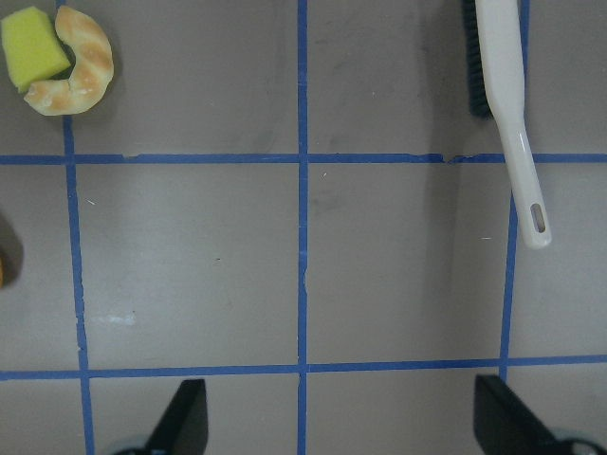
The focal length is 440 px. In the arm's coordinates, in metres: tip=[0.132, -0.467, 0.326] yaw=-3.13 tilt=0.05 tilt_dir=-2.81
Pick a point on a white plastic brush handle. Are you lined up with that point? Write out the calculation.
White plastic brush handle: at (496, 14)
Where the gripper would land: (302, 257)
Error right in the picture: about 0.188 m
Error up in the picture: about 0.240 m
Picture right, in the arm's axes = (cos(yaw), sin(yaw)) = (cos(-3.13), sin(-3.13)) = (-1.000, -0.012)
Picture up, in the arm's axes = (-sin(yaw), cos(yaw)) = (0.012, -1.000)
Move = error right * picture right + error up * picture up = 0.188 * (-1.000, -0.012) + 0.240 * (0.012, -1.000) = (-0.185, -0.242) m
Target = tip + move = (0.132, -0.467) + (-0.185, -0.242) = (-0.053, -0.709) m
Distance to move = sqrt((-0.185)^2 + (-0.242)^2) = 0.305 m
Lined up (within 0.02 m)? 0.305 >= 0.02, so no
